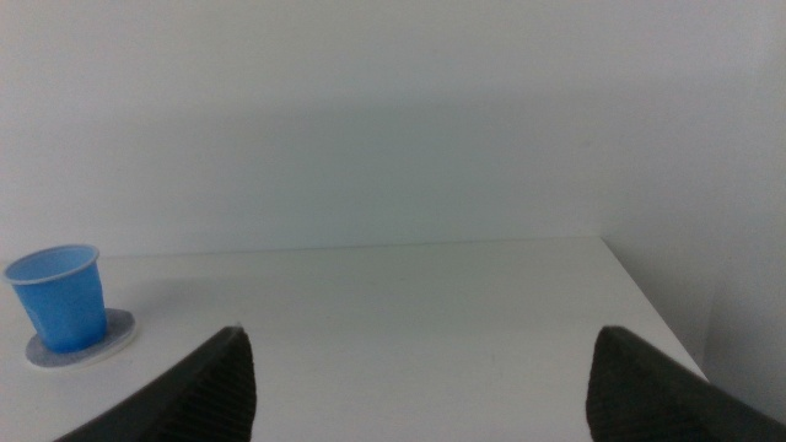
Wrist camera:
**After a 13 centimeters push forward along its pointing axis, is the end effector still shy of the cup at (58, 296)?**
yes

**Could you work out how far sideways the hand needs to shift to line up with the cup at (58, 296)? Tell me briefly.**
Estimate: 28.2 centimeters left.

